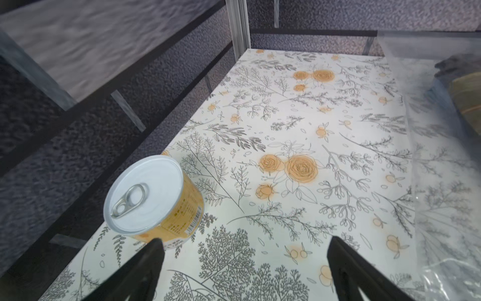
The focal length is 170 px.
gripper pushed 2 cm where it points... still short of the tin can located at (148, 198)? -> Yes.
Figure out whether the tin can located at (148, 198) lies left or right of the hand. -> The side of the gripper that the tin can located at (148, 198) is on is the left.
